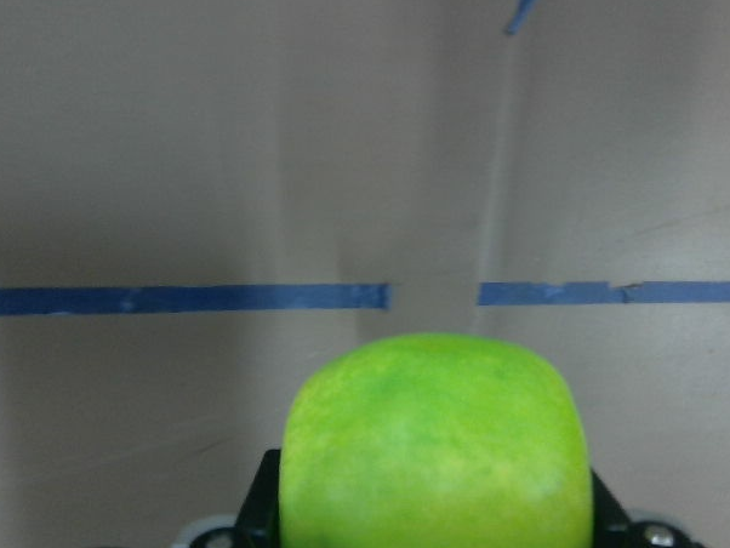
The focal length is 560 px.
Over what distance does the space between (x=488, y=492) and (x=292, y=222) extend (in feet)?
0.392

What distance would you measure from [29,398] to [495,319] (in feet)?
0.588

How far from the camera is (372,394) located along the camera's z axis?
13.9 centimetres

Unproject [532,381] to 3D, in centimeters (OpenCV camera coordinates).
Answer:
(4.3, 2.7, 14.3)

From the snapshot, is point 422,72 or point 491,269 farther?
point 491,269

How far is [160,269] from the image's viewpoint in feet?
0.662

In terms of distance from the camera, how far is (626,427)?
26.1 centimetres

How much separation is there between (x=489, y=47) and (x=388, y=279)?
0.305ft

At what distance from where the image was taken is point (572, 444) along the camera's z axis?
13.2 centimetres

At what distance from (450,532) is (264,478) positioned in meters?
0.046

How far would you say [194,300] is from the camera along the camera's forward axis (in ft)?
0.679

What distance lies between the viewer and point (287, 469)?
0.136 meters

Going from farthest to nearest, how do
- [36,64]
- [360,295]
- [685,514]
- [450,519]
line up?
[685,514] → [360,295] → [36,64] → [450,519]

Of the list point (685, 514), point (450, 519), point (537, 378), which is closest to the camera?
point (450, 519)

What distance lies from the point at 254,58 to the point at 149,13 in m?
0.034

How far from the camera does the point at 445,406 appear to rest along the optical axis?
5.26 inches

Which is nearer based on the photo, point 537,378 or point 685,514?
point 537,378

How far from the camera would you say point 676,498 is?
11.01 inches

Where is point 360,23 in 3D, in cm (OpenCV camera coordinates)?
(-0.1, -8.6, 19.2)

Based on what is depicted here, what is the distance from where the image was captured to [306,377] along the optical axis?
224mm

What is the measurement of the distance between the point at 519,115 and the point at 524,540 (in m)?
0.150

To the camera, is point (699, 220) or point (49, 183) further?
point (699, 220)

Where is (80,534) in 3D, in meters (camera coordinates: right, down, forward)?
(-0.112, 0.102, 0.223)
